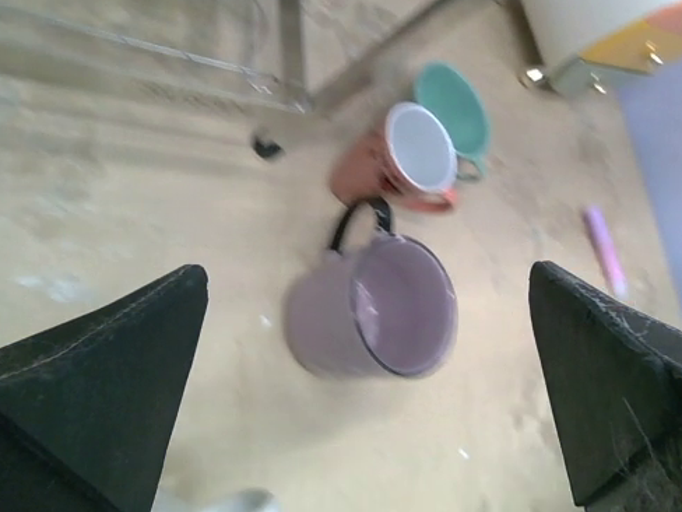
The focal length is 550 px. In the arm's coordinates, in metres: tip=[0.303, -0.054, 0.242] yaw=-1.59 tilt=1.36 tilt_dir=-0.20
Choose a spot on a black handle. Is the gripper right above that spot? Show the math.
Black handle: pixel (382, 209)
Where the gripper would land: (117, 364)
Offset right in the picture ≈ 0.127 m
Offset up in the picture ≈ 0.104 m
Picture right, in the arm's axes = (cos(yaw), sin(yaw)) = (cos(-1.59), sin(-1.59)) = (-0.019, -1.000)
Picture up, in the arm's axes = (-sin(yaw), cos(yaw)) = (1.000, -0.019)
Move = offset right × picture right + offset up × picture up = 0.127 × (-0.019, -1.000) + 0.104 × (1.000, -0.019) = (0.102, -0.129) m
Goal = tip + move = (0.303, -0.054) + (0.102, -0.129) = (0.405, -0.183) m
Length of the move = √(0.102² + (-0.129)²) = 0.164 m
Lined up (within 0.02 m)? 0.164 ≥ 0.02, so no
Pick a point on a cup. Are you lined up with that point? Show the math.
Cup: pixel (404, 162)
Where the gripper would land: (117, 364)
Offset right in the picture ≈ 0.153 m
Offset up in the picture ≈ 0.151 m
Picture right, in the arm's axes = (cos(yaw), sin(yaw)) = (cos(-1.59), sin(-1.59)) = (-0.019, -1.000)
Picture up, in the arm's axes = (-sin(yaw), cos(yaw)) = (1.000, -0.019)
Move = offset right × picture right + offset up × picture up = 0.153 × (-0.019, -1.000) + 0.151 × (1.000, -0.019) = (0.148, -0.156) m
Goal = tip + move = (0.303, -0.054) + (0.148, -0.156) = (0.451, -0.210) m
Length of the move = √(0.148² + (-0.156)²) = 0.215 m
Lined up (within 0.02 m)? 0.215 ≥ 0.02, so no
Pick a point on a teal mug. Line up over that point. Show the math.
Teal mug: pixel (443, 93)
Where the gripper would land: (117, 364)
Offset right in the picture ≈ 0.229 m
Offset up in the picture ≈ 0.265 m
Picture right, in the arm's axes = (cos(yaw), sin(yaw)) = (cos(-1.59), sin(-1.59)) = (-0.019, -1.000)
Picture up, in the arm's axes = (-sin(yaw), cos(yaw)) = (1.000, -0.019)
Move = offset right × picture right + offset up × picture up = 0.229 × (-0.019, -1.000) + 0.265 × (1.000, -0.019) = (0.261, -0.234) m
Goal = tip + move = (0.303, -0.054) + (0.261, -0.234) = (0.564, -0.288) m
Length of the move = √(0.261² + (-0.234)²) = 0.351 m
Lined up before the move (within 0.02 m)? 0.351 ≥ 0.02, so no
